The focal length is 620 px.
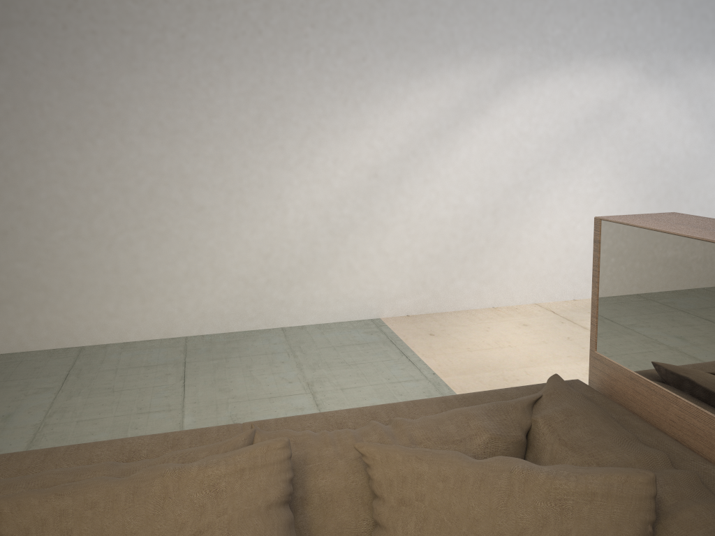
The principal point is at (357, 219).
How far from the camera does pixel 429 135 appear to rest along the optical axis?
4010 mm

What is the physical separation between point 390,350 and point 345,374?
1.37 ft

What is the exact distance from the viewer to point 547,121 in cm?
420

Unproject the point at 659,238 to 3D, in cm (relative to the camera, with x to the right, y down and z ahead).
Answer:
(61, 4, 125)

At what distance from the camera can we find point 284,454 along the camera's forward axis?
1.01 meters

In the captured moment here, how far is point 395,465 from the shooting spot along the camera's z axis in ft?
3.33

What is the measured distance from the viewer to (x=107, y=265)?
3.61 meters

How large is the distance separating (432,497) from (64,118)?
10.5 ft

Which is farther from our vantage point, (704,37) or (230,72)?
(704,37)

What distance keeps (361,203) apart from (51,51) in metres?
1.98

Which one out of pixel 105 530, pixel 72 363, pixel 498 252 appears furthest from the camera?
pixel 498 252

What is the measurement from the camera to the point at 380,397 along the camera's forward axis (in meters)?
2.86

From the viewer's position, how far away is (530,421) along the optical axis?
4.02ft

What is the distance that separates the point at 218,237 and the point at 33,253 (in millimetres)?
1029

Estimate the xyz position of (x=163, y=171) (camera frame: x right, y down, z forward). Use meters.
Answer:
(-1.14, -0.28, 3.63)

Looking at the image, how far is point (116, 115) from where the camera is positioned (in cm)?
352

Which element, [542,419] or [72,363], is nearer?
[542,419]

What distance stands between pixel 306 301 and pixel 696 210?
9.82 ft

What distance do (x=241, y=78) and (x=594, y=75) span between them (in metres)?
2.40

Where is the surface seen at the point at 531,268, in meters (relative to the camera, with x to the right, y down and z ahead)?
(1.22, 0.34, 4.32)

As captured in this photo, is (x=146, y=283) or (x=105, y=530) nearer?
(x=105, y=530)

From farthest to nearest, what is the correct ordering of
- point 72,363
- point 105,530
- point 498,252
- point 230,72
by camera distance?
1. point 498,252
2. point 230,72
3. point 72,363
4. point 105,530

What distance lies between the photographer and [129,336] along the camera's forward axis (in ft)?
12.1
